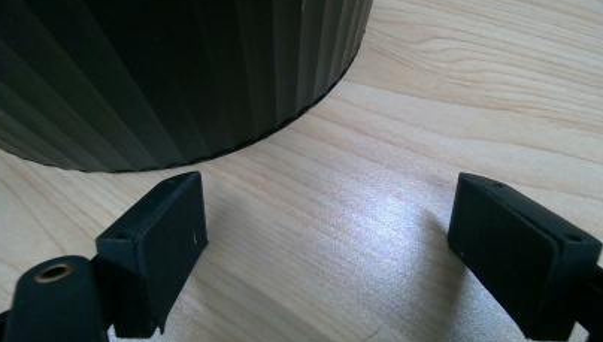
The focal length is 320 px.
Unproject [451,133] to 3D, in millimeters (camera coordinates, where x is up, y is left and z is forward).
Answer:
(14, -56, 120)

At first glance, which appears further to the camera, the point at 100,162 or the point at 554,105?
the point at 554,105

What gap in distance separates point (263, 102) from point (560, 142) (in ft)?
0.36

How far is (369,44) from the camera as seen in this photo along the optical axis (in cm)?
14.2

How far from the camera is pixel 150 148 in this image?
0.319 feet

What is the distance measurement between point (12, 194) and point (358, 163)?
117mm

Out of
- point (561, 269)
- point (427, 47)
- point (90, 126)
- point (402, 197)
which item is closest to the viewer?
point (561, 269)

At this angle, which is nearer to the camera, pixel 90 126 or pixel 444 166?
pixel 90 126

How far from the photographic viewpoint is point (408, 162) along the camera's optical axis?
114 millimetres

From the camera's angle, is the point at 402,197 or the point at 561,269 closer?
the point at 561,269

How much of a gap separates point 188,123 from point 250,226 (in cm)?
3.6

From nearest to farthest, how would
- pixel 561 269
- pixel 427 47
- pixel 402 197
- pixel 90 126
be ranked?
pixel 561 269 → pixel 90 126 → pixel 402 197 → pixel 427 47

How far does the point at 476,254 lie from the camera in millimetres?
79

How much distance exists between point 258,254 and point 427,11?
0.14m

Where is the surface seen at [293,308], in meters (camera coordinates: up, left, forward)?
(-0.039, 0.002, 0.091)

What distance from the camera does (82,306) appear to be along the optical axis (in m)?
0.05

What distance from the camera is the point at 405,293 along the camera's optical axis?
0.09m

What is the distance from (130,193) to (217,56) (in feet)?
0.20

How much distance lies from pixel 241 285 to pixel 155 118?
0.171 ft

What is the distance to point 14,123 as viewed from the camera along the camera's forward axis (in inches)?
3.16

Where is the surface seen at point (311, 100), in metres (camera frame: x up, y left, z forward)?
(0.026, -0.004, 0.119)

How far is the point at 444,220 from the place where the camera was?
0.10 meters

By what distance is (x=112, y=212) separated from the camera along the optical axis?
10.4 centimetres
